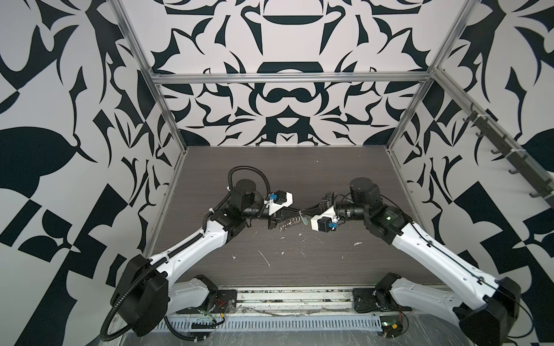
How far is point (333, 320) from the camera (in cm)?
72.4
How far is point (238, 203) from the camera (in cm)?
59.4
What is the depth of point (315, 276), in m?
0.812
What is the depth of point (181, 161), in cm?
122.0
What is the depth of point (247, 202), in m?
0.615
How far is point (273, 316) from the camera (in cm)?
72.6
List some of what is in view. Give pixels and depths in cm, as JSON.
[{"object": "white slotted cable duct", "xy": [273, 323], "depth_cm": 71.7}]
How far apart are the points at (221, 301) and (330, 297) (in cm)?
37.7
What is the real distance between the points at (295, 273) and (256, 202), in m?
0.356
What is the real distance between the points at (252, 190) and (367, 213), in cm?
31.2
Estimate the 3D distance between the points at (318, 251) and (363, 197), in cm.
41.3
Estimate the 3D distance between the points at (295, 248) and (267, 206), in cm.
34.1
